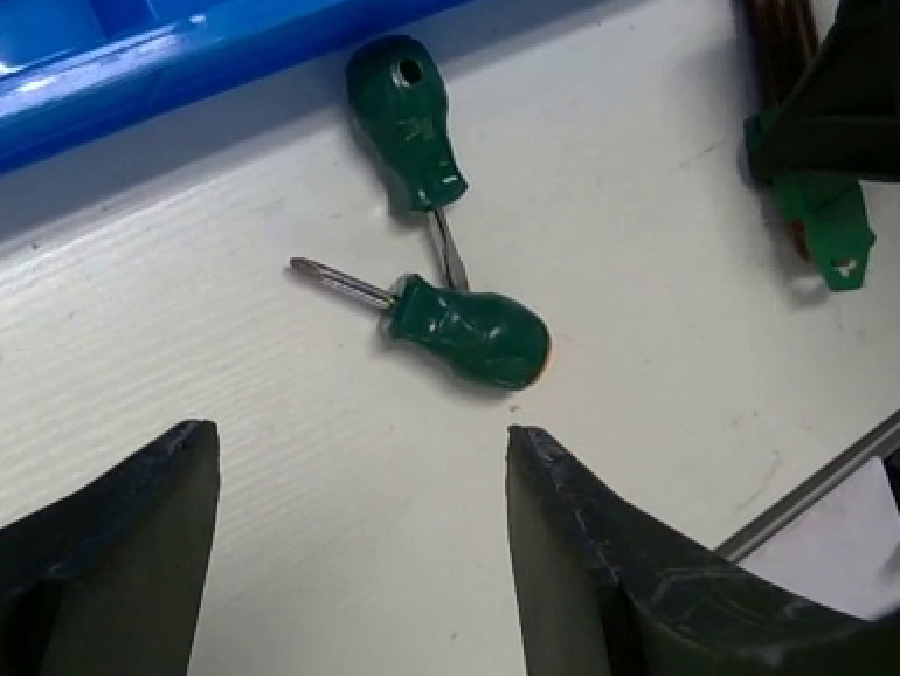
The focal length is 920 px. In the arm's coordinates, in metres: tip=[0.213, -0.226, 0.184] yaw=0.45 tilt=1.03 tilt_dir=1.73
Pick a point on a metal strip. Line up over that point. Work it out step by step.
Metal strip: at (826, 480)
Spot straight below the gripper: (158, 432)
Gap right in the image ≈ 0.305 m
Gap up in the image ≈ -0.023 m
Image right, in the arm's axes = (cos(yaw), sin(yaw)) = (cos(0.45), sin(0.45)) = (0.900, 0.435)
Image up, in the arm's axes = (-sin(yaw), cos(yaw)) = (-0.435, 0.900)
Move = gap right × image right + gap up × image up = 0.305 × (0.900, 0.435) + (-0.023) × (-0.435, 0.900) = (0.285, 0.112) m
New position = tip + move = (0.213, -0.226) + (0.285, 0.112) = (0.498, -0.114) m
Distance to move = √(0.285² + 0.112²) = 0.306 m
Lined up already (within 0.02 m)? 0.306 ≥ 0.02, so no
